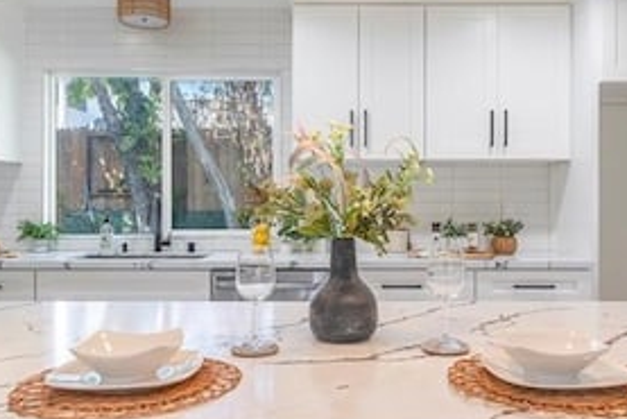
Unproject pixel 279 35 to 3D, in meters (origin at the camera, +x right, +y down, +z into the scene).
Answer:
(-0.22, -1.12, 4.06)

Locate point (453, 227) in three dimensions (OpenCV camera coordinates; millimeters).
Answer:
(843, 106, 3879)

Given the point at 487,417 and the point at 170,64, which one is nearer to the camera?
the point at 487,417

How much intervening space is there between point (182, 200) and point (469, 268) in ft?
6.16

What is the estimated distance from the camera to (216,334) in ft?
5.50

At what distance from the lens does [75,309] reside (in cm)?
200

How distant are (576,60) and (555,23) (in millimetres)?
239

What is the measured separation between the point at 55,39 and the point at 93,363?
343 cm

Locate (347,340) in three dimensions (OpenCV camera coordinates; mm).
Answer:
(80, 316, 1545)

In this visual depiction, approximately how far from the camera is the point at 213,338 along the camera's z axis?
163cm

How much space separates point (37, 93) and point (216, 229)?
144 cm

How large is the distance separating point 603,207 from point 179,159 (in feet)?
8.82

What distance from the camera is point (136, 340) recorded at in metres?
1.29

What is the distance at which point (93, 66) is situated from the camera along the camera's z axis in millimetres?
4025

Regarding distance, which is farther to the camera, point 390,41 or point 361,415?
point 390,41

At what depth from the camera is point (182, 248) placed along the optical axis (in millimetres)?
4051

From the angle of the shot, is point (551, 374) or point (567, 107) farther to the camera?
point (567, 107)

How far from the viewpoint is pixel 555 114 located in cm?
369

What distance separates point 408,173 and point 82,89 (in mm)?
3216

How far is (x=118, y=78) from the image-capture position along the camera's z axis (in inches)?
161

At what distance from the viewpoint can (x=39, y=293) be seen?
3445 mm
